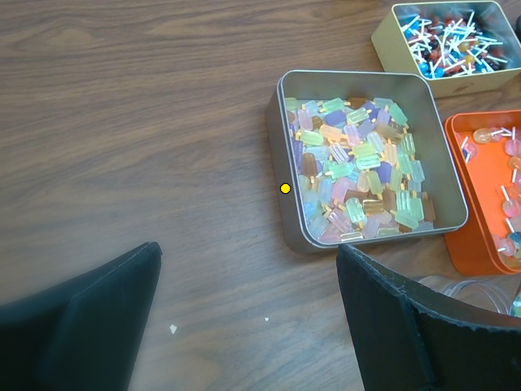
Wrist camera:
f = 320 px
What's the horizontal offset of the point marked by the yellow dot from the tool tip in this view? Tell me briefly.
For the point marked by the yellow dot: 2.9 cm right.

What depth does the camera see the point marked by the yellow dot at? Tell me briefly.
That's 32.3 cm.

